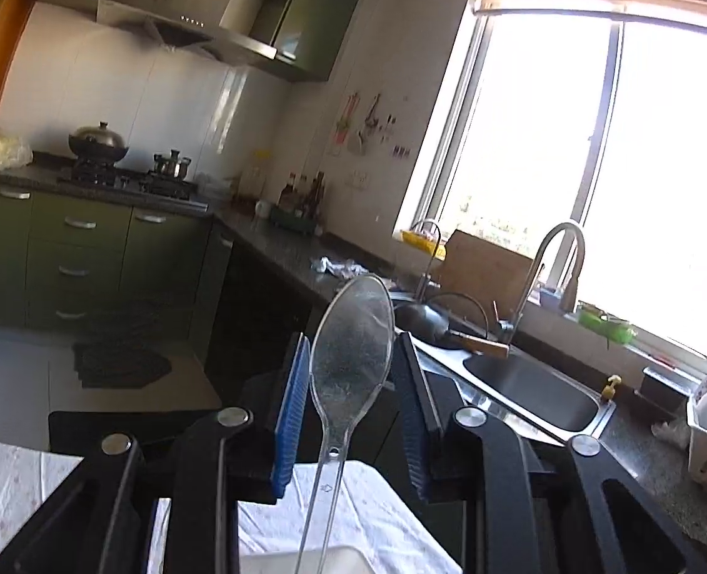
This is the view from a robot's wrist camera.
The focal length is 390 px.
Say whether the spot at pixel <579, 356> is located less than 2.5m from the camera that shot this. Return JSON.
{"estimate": true}
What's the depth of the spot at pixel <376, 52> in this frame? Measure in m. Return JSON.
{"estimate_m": 1.777}
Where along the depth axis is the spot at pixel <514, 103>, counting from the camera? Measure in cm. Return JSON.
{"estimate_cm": 137.2}
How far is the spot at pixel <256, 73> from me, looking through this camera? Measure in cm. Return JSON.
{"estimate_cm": 205.1}
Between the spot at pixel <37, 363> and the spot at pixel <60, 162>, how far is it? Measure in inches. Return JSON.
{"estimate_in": 39.1}
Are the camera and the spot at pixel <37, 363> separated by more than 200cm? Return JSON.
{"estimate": false}
